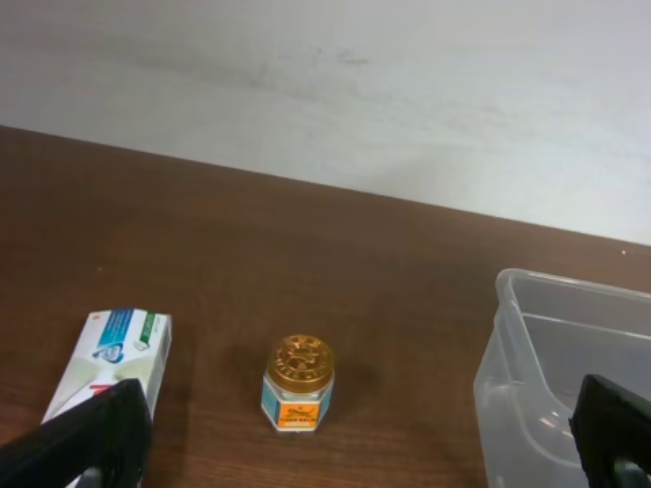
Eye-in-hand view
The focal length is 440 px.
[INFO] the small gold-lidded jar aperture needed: 4.1cm.
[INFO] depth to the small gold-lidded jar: 25.5cm.
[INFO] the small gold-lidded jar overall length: 5.9cm.
